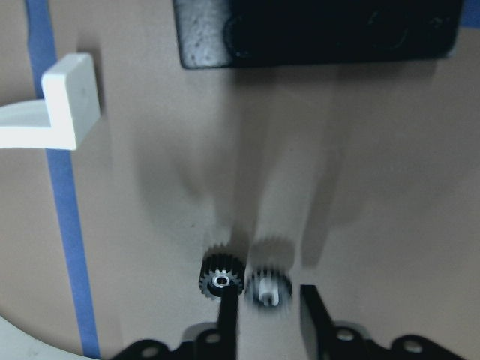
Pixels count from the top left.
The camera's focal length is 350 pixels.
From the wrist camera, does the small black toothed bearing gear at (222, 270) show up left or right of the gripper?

Left

